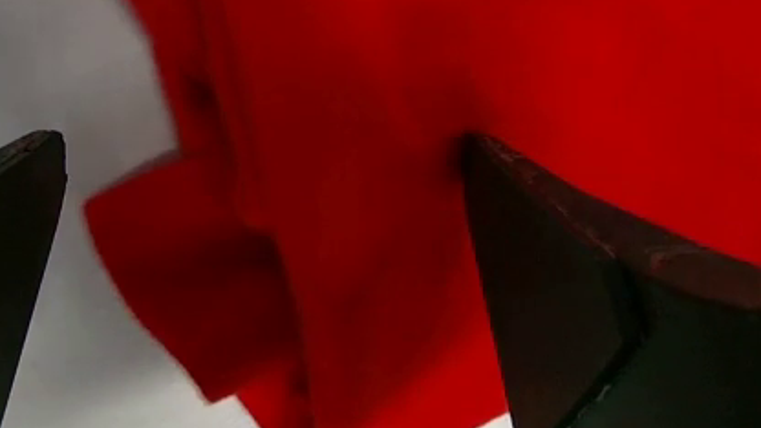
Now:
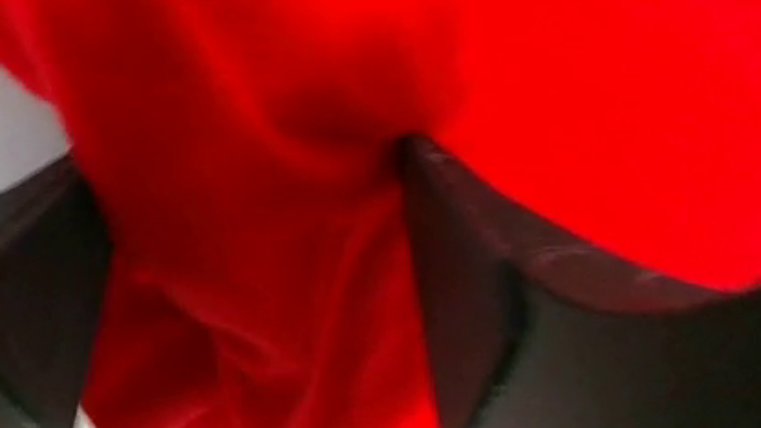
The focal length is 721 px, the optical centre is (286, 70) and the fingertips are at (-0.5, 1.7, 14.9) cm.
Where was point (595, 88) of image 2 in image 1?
[627, 100]
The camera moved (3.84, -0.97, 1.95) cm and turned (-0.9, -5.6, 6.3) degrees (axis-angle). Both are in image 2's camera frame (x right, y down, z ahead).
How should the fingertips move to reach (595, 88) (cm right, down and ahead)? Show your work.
In image 1: (627, 100)
Lens distortion: small
With the camera's turn undone = (627, 100) rotated by (0.9, 5.6, -6.3) degrees = (718, 46)
Parallax in x = 718 - 595 = 123 px
Pixels from centre = 718 - 286 = 432 px
Depth = (focal length * move right - pixels from centre * move ahead) / parallax = (721 * 3.84 - 432 * 1.95) / 123 = (2768.64 - 842.4) / 123 = 1926.24 / 123 = 15.7 cm
Right of the camera = (x - centre x) * depth / focal length = (595 - 286) * 15.7 / 721 = 6.7 cm
Down from the camera = (y - centre y) * depth / focal length = (88 - 70) * 15.7 / 721 = 0.4 cm
Offset = (right, down, depth) - fingertips = (6.7, 0.4, 15.7) - (-0.5, 1.7, 14.9) = (7.2, -1.3, 0.8) cm
Between the fingers? no
